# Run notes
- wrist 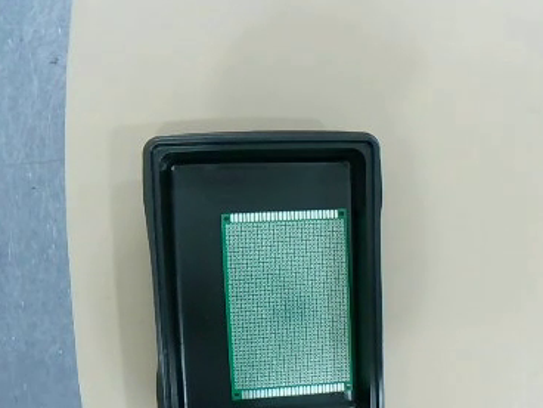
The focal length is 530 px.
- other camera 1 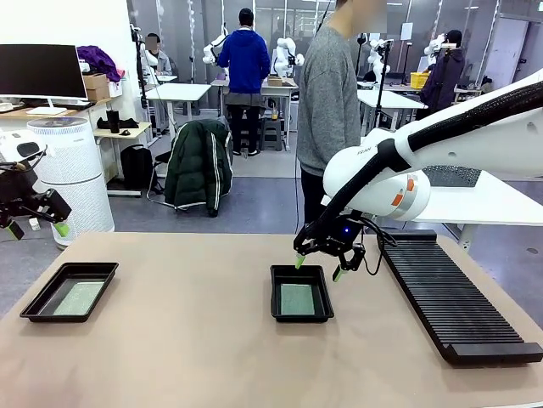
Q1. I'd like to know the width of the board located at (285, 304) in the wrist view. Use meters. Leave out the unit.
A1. 0.080

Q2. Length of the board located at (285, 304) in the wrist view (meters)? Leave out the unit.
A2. 0.120

